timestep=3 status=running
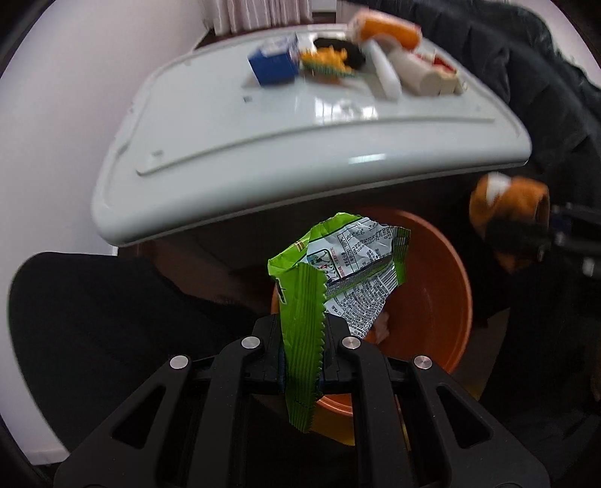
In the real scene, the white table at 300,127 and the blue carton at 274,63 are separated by 118 mm, point to point.
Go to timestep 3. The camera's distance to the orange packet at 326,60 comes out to 220 mm.
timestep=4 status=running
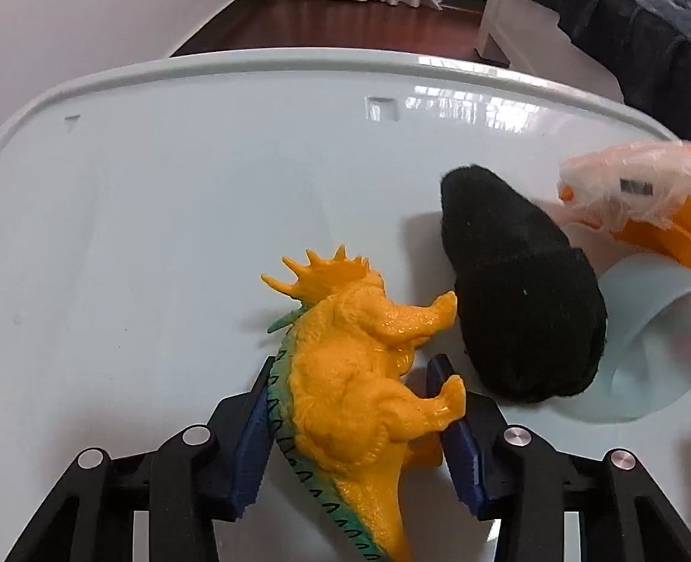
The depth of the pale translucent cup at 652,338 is 136 mm.
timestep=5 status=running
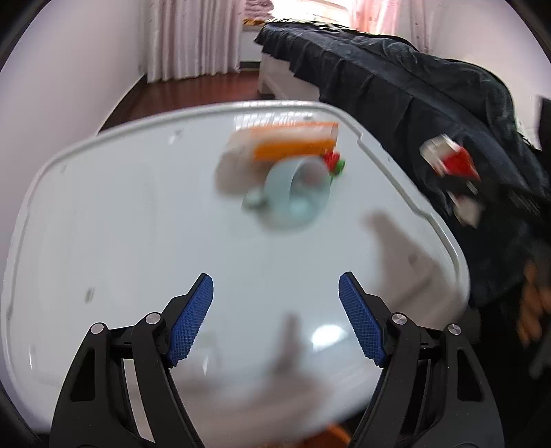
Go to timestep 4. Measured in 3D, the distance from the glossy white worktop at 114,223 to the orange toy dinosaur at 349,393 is 142 mm.
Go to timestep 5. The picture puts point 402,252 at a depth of 209 mm.
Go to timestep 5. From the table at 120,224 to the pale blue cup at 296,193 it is 195 mm.
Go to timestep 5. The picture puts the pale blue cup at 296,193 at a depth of 223 mm.
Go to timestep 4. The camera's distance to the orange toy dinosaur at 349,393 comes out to 84 mm.
